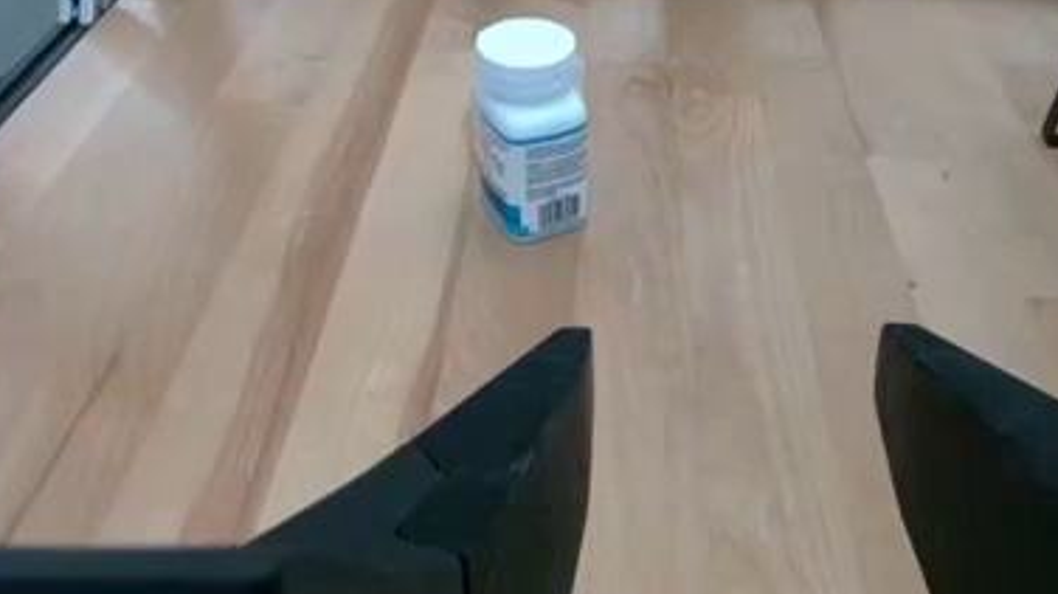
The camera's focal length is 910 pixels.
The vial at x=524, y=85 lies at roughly 0.357 meters from the camera.
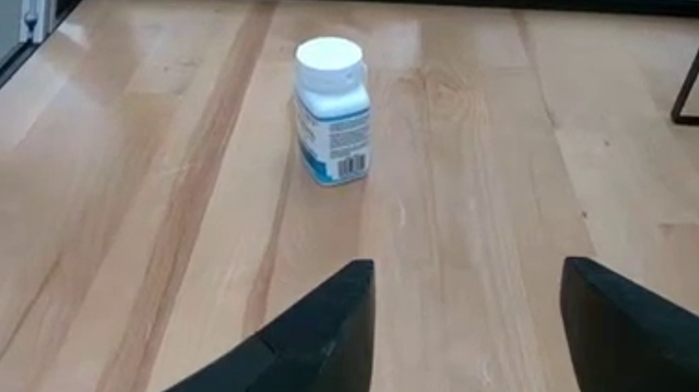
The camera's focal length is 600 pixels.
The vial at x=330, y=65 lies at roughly 0.349 meters from the camera.
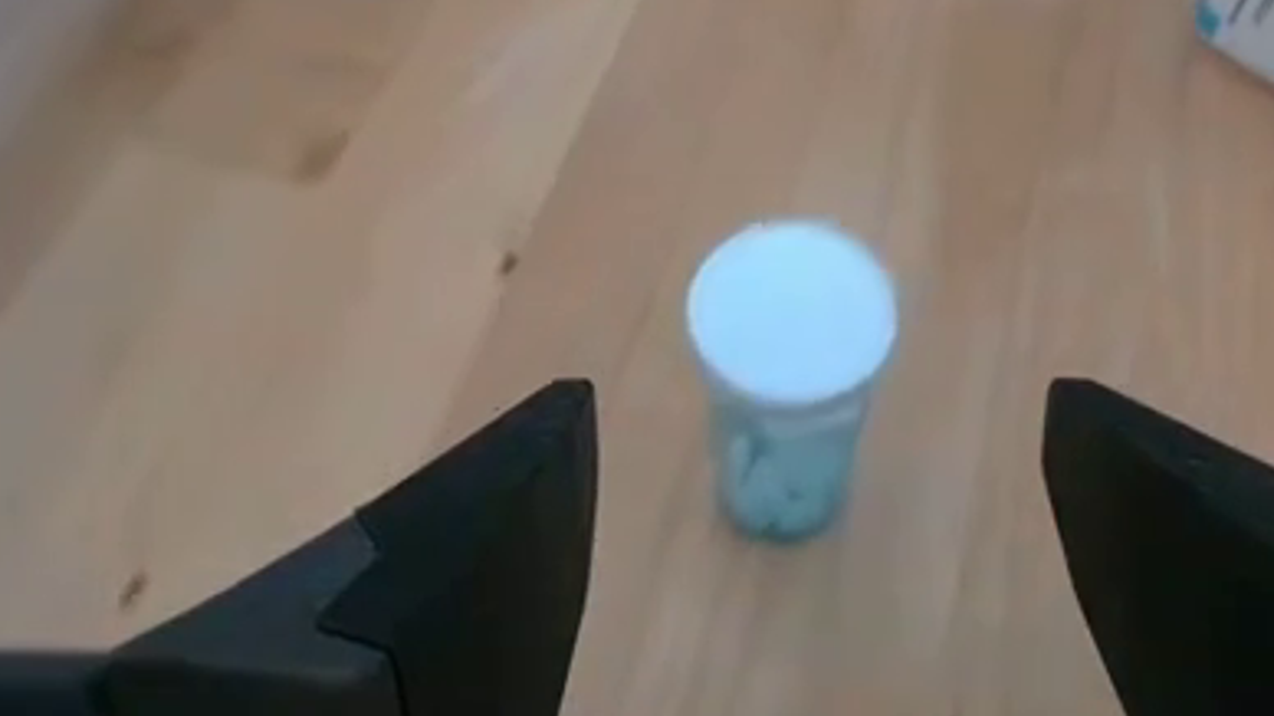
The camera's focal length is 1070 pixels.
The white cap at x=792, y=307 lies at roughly 0.134 meters from the camera.
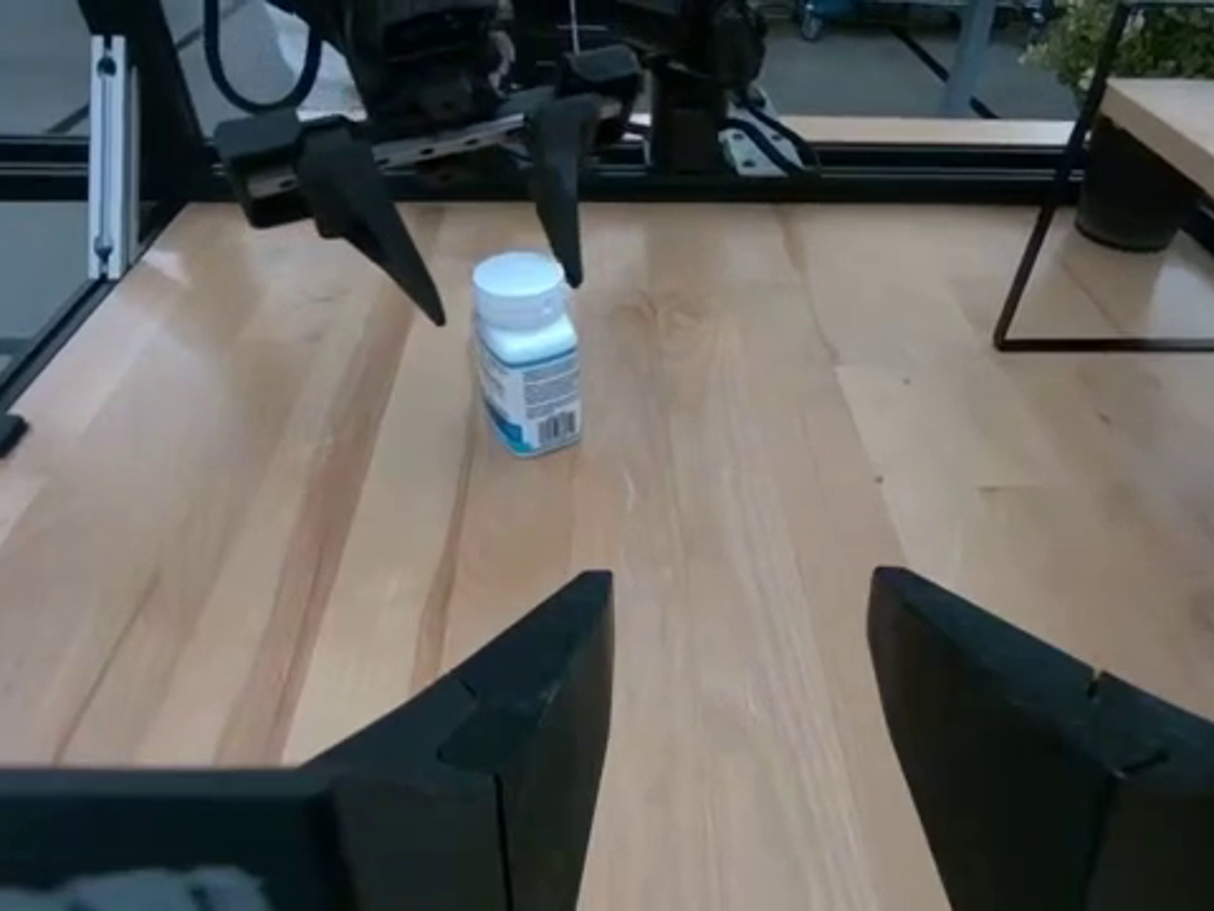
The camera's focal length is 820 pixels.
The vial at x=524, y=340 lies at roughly 0.356 meters from the camera.
